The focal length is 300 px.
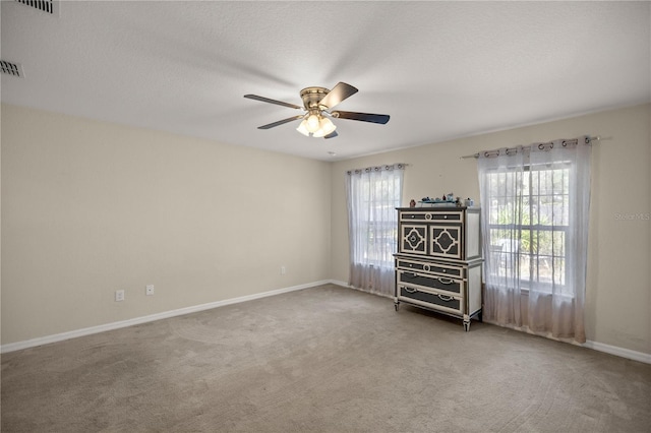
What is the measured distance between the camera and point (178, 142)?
158 inches

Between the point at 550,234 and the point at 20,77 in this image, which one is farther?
the point at 550,234

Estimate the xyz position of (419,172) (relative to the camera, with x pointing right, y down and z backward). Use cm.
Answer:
(142, -67, -456)

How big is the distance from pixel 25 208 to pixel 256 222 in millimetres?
2648

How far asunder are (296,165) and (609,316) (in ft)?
14.9

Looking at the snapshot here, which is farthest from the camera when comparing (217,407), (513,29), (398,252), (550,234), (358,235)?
(358,235)

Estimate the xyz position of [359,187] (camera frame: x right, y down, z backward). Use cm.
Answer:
(60, -51, -532)

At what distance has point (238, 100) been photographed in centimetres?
278

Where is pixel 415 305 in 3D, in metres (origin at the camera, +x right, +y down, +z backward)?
(1.21, 1.20, -4.06)

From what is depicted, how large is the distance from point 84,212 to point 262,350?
2.50 m

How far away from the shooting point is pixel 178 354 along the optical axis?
9.54 feet

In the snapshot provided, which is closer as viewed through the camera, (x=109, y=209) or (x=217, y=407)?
(x=217, y=407)

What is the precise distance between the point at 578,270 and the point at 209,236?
4.47 metres

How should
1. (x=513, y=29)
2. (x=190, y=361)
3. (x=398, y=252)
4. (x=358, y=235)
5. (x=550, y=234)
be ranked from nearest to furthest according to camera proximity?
1. (x=513, y=29)
2. (x=190, y=361)
3. (x=550, y=234)
4. (x=398, y=252)
5. (x=358, y=235)

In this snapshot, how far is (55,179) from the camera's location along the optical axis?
10.4 ft

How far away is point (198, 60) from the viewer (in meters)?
2.09

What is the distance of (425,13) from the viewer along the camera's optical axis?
1592mm

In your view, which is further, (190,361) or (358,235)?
(358,235)

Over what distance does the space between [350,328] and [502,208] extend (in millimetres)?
2339

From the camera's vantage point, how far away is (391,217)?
487 cm

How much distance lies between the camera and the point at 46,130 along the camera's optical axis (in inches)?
123

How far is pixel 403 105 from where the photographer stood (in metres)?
2.89

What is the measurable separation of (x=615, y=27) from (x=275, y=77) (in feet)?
6.95
